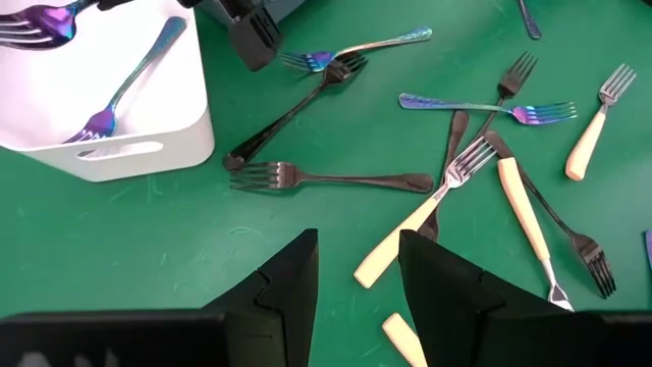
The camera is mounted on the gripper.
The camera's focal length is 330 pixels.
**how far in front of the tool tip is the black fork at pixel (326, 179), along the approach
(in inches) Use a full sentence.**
The forward distance from the fingertips along the gripper's pointing direction to the black fork at pixel (326, 179) is 8.5 inches.

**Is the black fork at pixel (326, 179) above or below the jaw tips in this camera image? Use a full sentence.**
The black fork at pixel (326, 179) appears above the jaw tips in the camera image.

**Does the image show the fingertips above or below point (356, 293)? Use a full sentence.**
In the image, the fingertips are above point (356, 293).

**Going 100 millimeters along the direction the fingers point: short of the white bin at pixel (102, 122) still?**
yes

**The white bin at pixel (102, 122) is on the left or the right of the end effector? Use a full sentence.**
Compared with the jaws, the white bin at pixel (102, 122) is off to the left.

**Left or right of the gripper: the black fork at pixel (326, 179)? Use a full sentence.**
Compared with the jaws, the black fork at pixel (326, 179) is off to the left.

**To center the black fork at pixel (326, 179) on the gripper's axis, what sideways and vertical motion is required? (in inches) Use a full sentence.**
The sideways and vertical offset from the gripper's axis to the black fork at pixel (326, 179) is 0.5 inches to the left and 2.0 inches down.

